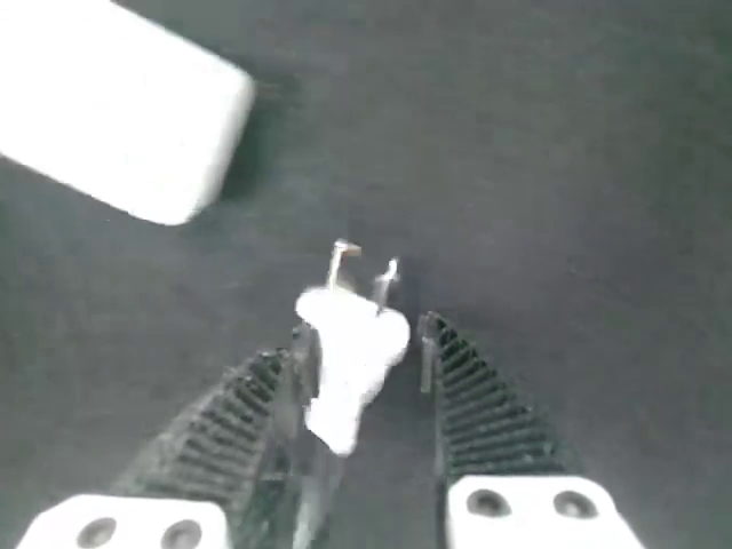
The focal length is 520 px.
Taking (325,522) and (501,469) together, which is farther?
(325,522)

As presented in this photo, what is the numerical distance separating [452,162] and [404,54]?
2.3 cm

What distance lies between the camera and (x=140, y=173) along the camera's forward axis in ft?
0.293

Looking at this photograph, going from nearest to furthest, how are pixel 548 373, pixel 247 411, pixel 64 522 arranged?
pixel 64 522, pixel 247 411, pixel 548 373

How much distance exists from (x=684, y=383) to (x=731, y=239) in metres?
0.039

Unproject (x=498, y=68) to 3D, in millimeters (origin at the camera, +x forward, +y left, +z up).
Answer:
(102, -27, 39)

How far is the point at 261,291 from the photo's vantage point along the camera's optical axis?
0.116 meters

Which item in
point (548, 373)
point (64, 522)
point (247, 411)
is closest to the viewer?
point (64, 522)

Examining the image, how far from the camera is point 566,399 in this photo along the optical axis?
130 millimetres

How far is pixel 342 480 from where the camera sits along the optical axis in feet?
0.446

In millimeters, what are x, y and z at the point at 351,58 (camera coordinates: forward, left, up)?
(100, 2, 40)

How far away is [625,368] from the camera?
0.423 feet

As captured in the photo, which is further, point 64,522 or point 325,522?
point 325,522

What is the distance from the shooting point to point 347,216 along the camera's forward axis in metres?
0.111

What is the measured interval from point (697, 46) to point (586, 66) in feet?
0.073

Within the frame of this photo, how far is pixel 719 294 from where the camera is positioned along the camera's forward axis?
123mm

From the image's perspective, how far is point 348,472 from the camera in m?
0.135

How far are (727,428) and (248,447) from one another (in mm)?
129

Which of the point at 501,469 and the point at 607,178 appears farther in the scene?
the point at 607,178

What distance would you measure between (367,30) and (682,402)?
0.120 metres

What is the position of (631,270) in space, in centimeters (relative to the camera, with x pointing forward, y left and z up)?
(11.9, -6.2, -0.1)

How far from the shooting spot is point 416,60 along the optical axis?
0.100 metres

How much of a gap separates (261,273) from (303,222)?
0.60 inches
